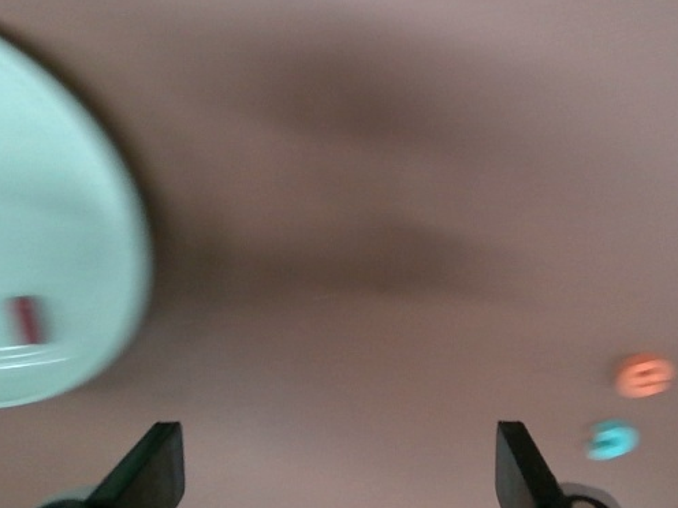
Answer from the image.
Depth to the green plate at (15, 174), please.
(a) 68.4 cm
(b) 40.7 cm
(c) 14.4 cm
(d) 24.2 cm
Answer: d
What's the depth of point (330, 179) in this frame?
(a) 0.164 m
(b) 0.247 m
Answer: b
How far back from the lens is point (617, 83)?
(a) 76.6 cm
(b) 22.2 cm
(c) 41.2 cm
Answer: b
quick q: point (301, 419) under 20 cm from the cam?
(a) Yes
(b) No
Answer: b
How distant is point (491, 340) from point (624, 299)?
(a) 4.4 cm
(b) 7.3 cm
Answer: b
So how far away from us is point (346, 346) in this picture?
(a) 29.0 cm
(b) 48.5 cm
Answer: a
